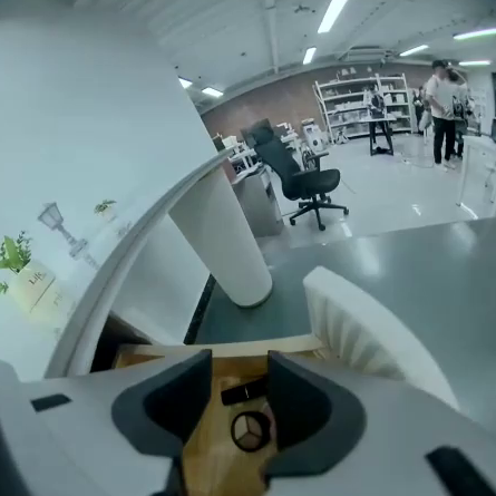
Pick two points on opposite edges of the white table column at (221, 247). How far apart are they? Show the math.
True size ~ 25.4 cm
Edges: (202, 261), (249, 227)
Size in the image = sqrt((249 - 202)**2 + (261 - 227)**2) = 58 px
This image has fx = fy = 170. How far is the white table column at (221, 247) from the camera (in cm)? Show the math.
Depth = focal length * true size / size in the image = 170 * 25.4 / 58 = 74.4 cm
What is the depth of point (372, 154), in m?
2.564
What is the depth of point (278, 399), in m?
0.089
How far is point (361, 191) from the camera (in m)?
1.824
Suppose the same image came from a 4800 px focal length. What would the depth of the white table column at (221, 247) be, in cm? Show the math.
Depth = focal length * true size / size in the image = 4800 * 25.4 / 58 = 2102.1 cm
